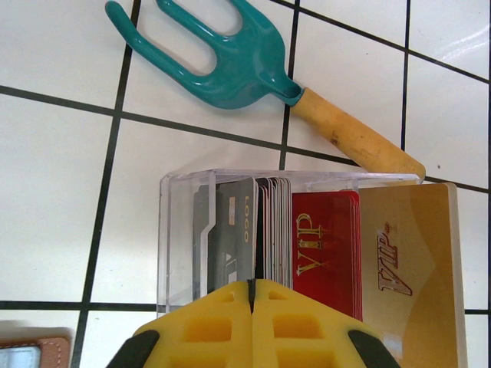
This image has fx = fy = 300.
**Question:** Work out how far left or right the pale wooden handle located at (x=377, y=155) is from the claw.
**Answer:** 0.082m right

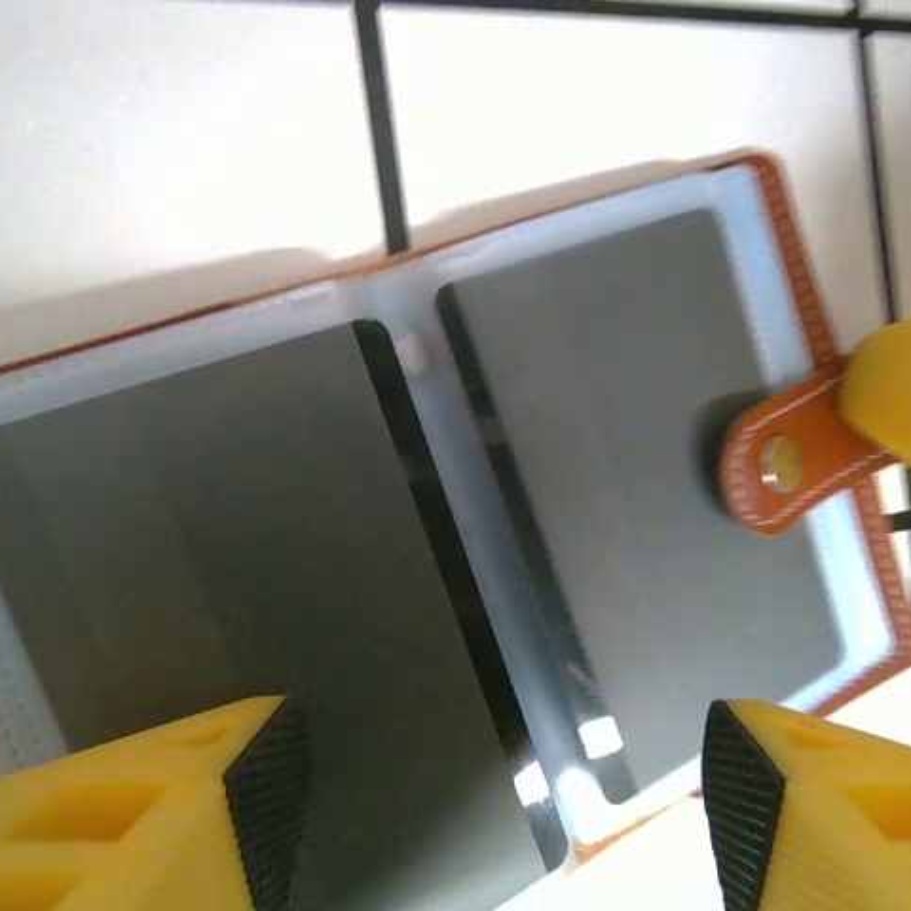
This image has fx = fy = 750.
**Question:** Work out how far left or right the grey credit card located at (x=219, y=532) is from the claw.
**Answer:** 0.037m left

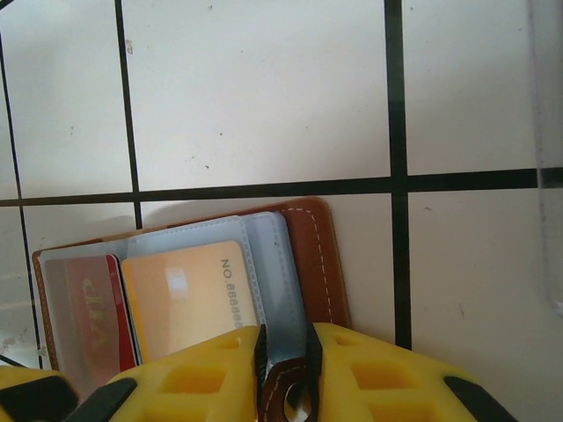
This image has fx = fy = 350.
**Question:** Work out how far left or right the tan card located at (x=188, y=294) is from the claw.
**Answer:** 0.031m left

